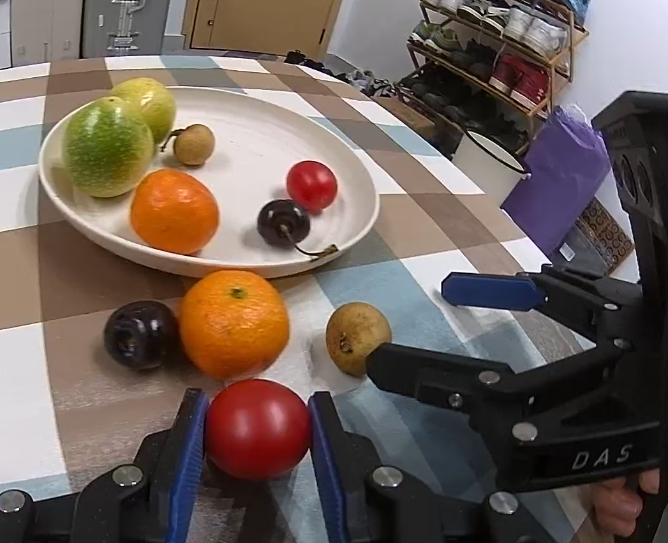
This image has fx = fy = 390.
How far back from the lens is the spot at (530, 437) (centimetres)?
9.3 cm
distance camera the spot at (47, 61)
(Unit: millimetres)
1072 mm
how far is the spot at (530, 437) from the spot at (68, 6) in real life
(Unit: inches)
66.9 in
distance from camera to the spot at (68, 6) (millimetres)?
967 mm
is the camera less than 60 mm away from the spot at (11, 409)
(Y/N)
N
